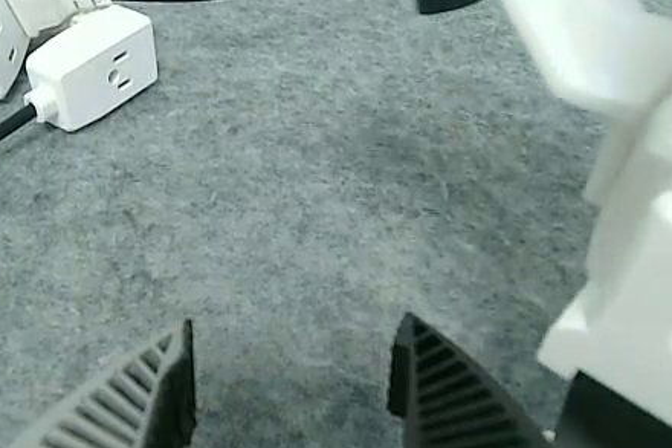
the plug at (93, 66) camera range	24.9 centimeters.
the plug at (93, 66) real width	3.2 centimeters.
